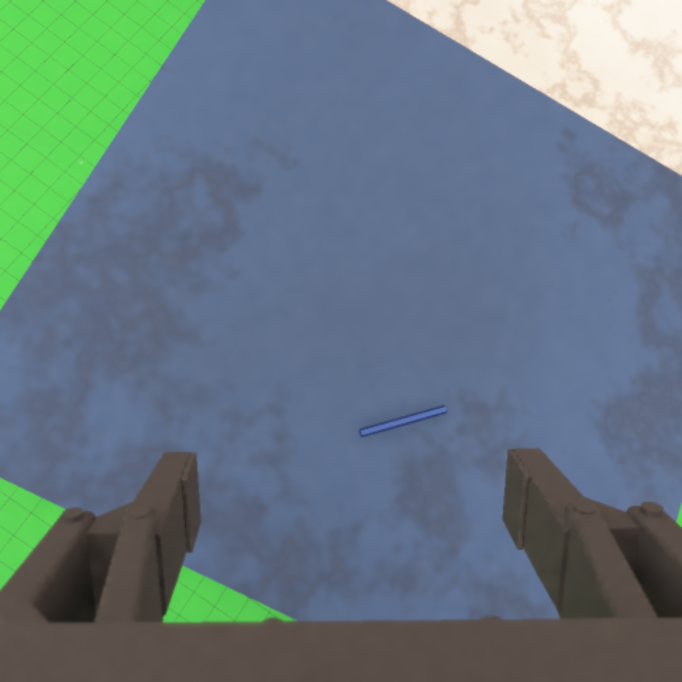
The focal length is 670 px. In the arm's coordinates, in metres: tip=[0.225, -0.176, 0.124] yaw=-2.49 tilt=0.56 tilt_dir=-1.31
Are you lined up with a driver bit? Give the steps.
Driver bit: pixel (402, 421)
Going straight down, the gripper lands at: (310, 487)
Error right in the picture ≈ 0.035 m
Error up in the picture ≈ 0.023 m
Picture right, in the arm's axes = (cos(yaw), sin(yaw)) = (cos(-2.49), sin(-2.49)) = (-0.795, -0.606)
Picture up, in the arm's axes = (-sin(yaw), cos(yaw)) = (0.606, -0.795)
Move = error right × picture right + error up × picture up = 0.035 × (-0.795, -0.606) + 0.023 × (0.606, -0.795) = (-0.014, -0.039) m
Target = tip + move = (0.225, -0.176) + (-0.014, -0.039) = (0.211, -0.215) m
Length of the move = √((-0.014)² + (-0.039)²) = 0.041 m
Lined up (within 0.02 m)? 0.041 ≥ 0.02, so no
